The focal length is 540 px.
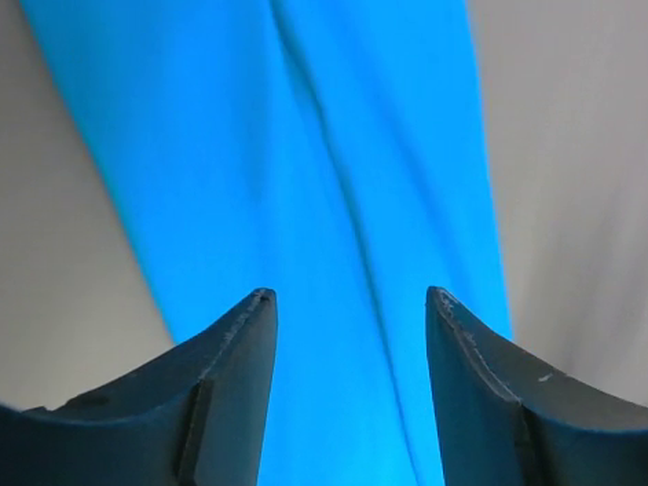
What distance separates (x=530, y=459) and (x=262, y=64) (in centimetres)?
23.1

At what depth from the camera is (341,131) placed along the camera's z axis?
0.284 meters

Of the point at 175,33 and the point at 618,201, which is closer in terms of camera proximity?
the point at 175,33

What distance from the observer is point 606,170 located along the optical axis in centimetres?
42.1

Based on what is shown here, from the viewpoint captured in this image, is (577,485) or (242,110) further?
(242,110)

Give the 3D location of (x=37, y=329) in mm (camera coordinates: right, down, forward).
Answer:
(-122, 37, 234)

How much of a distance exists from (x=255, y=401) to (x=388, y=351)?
21.7cm

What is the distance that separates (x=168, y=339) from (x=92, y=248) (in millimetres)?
58

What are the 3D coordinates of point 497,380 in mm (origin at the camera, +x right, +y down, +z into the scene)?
(27, 21, 83)

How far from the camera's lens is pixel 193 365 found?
9.2 cm

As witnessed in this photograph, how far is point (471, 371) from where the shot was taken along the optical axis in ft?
0.293

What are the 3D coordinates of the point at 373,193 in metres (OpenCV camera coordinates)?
(0.028, -0.028, 0.300)

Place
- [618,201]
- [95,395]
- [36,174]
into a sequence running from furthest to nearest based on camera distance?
[618,201], [36,174], [95,395]

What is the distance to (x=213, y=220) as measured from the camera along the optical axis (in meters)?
0.260

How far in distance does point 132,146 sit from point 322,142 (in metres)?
0.096

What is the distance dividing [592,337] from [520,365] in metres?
0.429

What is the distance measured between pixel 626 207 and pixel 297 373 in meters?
0.329

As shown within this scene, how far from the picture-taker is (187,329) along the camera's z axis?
0.266 metres

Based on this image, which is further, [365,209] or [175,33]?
[365,209]

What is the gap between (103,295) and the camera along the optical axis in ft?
0.802

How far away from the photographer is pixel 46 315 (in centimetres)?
23.4

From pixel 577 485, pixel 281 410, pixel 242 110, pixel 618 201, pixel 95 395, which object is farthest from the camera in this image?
pixel 618 201

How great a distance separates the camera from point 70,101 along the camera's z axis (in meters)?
0.220
